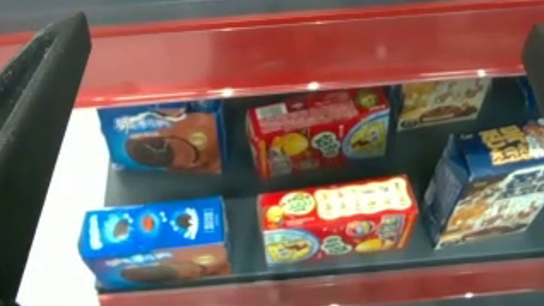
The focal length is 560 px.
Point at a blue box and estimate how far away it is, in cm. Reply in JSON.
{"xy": [149, 243], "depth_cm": 47.1}
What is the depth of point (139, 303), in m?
0.522
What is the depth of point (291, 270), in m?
0.513
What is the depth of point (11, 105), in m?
0.098
